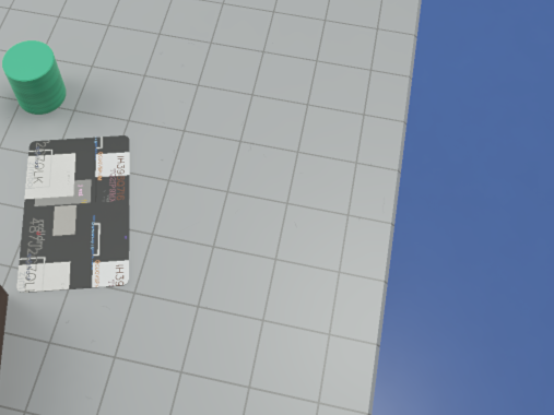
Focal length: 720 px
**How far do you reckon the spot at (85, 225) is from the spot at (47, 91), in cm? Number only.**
7.7

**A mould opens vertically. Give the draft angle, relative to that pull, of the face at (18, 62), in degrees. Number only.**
90

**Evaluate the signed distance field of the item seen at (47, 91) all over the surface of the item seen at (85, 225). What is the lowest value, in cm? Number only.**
1.7

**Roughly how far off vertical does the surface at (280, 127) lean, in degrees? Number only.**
90

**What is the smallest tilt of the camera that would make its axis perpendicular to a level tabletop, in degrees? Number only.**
27

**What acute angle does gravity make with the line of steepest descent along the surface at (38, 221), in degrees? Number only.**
90

